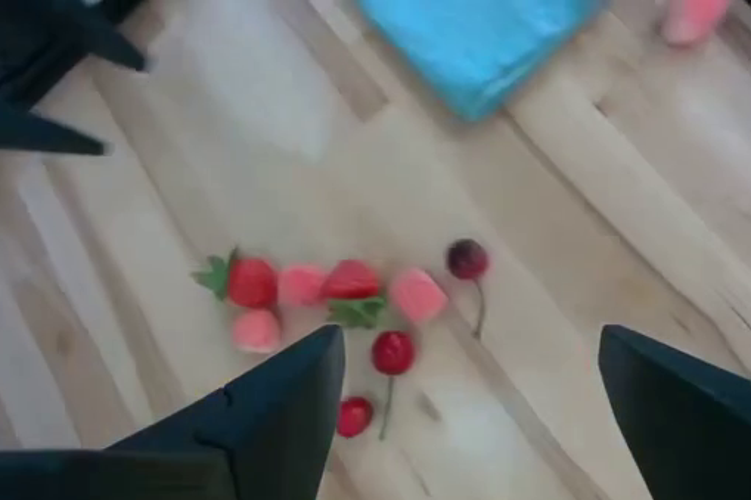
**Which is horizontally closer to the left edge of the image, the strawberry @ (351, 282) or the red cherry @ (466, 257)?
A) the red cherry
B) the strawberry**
B) the strawberry

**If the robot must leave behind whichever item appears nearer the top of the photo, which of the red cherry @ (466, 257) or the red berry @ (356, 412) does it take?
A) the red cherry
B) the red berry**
B) the red berry

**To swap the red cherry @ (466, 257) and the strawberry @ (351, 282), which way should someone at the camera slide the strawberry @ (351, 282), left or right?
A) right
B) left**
A) right

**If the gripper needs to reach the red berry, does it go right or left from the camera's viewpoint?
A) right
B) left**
B) left

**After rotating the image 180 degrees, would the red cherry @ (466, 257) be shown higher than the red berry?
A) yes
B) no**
B) no

